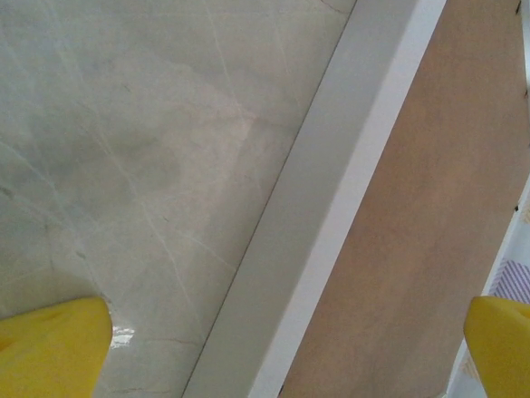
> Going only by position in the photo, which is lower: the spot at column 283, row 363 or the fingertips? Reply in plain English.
In the photo, the spot at column 283, row 363 appears lower than the fingertips.
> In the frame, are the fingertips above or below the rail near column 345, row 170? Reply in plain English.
In the frame, the fingertips are below the rail near column 345, row 170.
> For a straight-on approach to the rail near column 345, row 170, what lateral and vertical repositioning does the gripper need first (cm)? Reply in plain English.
That's 1.9 cm to the right and 2.6 cm up.
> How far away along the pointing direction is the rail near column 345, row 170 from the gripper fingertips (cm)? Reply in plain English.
Estimated 3.5 cm.
